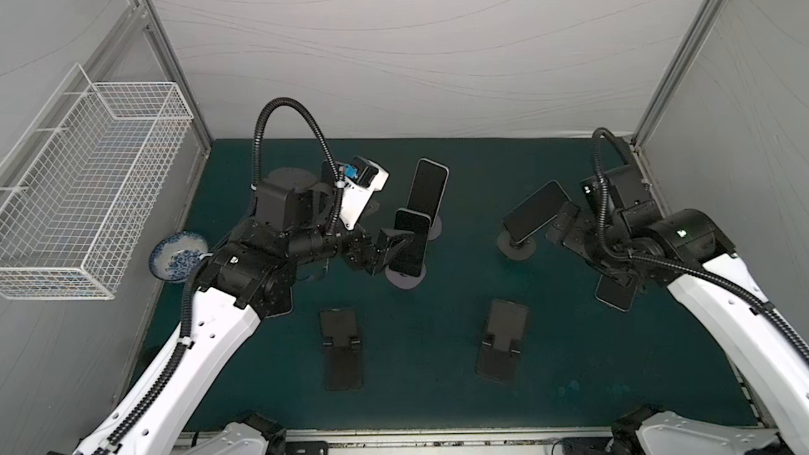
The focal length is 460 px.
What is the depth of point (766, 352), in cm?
42.4
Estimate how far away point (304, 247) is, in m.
0.574
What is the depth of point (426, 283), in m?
0.978
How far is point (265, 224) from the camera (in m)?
0.531
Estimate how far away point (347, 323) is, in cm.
81.4
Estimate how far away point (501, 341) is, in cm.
82.3
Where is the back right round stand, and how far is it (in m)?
(521, 250), 1.031 m
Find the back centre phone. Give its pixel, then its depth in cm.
(430, 180), 97.2 cm
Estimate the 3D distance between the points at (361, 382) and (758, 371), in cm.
61.4
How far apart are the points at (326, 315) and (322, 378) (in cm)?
13.9
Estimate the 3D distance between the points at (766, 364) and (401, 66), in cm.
88.5
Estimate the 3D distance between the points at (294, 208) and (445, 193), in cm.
48.9
